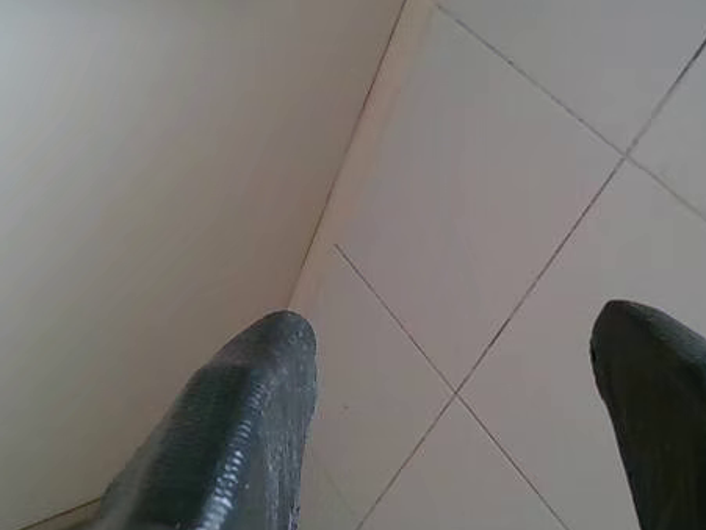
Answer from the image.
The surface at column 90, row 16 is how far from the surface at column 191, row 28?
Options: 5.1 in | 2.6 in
2.6 in
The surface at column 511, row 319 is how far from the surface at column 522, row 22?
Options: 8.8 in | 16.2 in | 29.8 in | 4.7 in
8.8 in
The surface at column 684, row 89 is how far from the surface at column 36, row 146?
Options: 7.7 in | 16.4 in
16.4 in
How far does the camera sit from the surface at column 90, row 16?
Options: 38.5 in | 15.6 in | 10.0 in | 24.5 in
15.6 in
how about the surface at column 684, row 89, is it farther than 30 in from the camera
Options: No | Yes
No
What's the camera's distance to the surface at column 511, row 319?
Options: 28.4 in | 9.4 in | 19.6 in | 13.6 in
19.6 in
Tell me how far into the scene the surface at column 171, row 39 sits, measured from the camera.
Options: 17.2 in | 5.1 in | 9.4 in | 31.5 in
17.2 in
